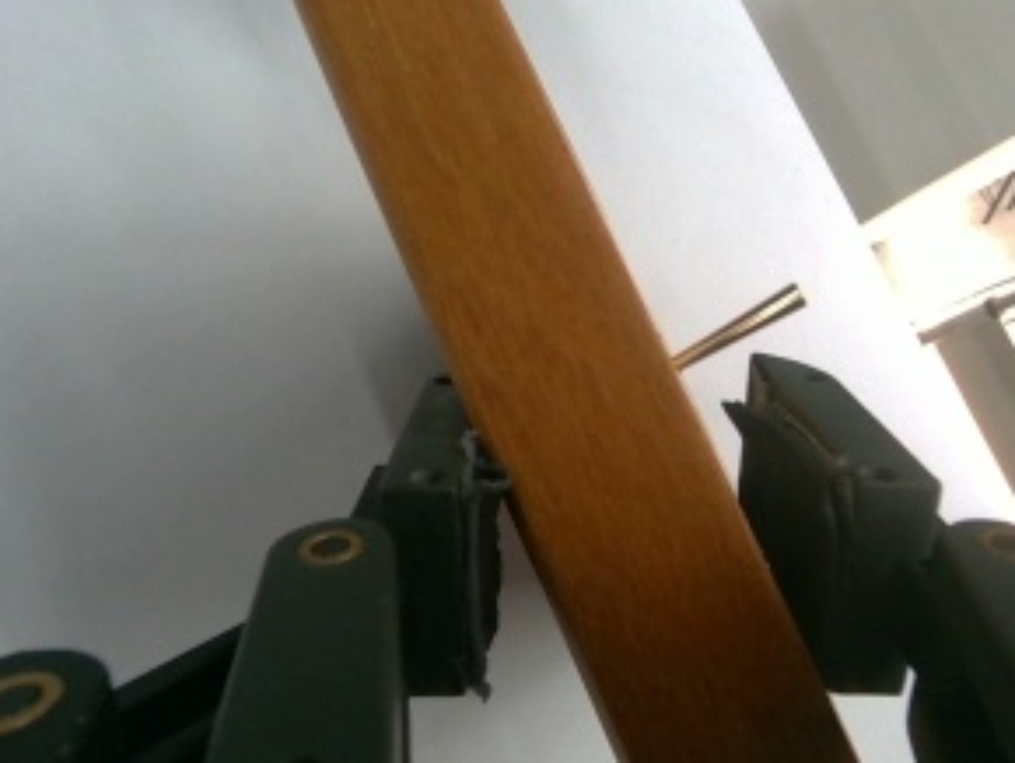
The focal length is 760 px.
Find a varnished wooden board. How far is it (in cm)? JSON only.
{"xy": [687, 649], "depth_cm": 7.7}
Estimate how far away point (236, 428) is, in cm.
15.8
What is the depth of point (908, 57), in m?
1.589
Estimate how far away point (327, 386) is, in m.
0.176
